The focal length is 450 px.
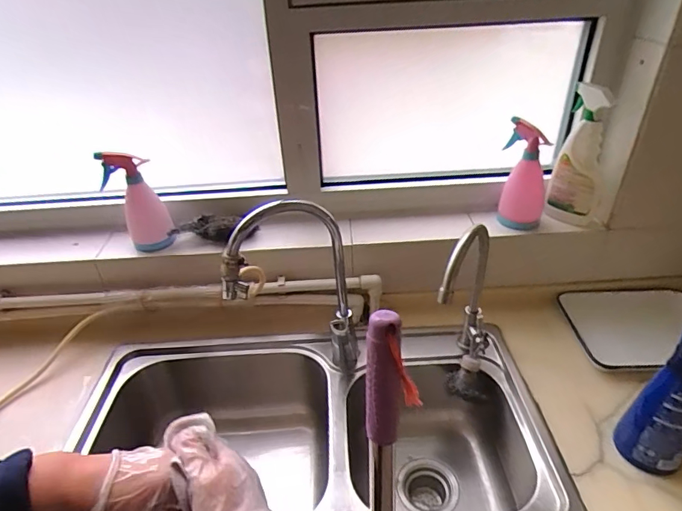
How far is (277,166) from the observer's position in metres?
1.62

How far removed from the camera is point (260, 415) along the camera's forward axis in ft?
3.07

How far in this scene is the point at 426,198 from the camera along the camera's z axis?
3.156ft

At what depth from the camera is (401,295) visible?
95.2 cm

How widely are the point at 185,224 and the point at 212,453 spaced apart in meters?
0.54

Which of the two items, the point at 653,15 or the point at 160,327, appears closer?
the point at 653,15

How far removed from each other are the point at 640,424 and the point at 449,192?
527mm

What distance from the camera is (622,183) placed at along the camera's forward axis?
849mm

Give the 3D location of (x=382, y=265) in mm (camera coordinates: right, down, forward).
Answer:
(84, 20, 919)

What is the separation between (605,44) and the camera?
78.2 cm

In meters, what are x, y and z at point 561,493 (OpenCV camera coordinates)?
(0.308, 0.332, 0.631)

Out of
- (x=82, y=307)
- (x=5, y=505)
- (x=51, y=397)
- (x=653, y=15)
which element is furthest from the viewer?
(x=82, y=307)

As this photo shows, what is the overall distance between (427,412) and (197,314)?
49.8 centimetres

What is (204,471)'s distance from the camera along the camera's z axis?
413 mm

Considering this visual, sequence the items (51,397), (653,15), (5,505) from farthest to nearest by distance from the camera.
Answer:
(51,397) → (653,15) → (5,505)

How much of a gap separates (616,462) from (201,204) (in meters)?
0.85

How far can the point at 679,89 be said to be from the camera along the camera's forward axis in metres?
0.73

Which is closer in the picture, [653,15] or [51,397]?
[653,15]

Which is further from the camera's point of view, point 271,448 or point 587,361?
point 271,448

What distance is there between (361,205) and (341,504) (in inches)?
22.27

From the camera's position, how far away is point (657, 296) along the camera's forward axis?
0.89m

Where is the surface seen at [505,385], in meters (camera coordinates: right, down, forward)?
(0.292, 0.229, 0.801)

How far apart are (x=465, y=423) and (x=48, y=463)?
70.6cm
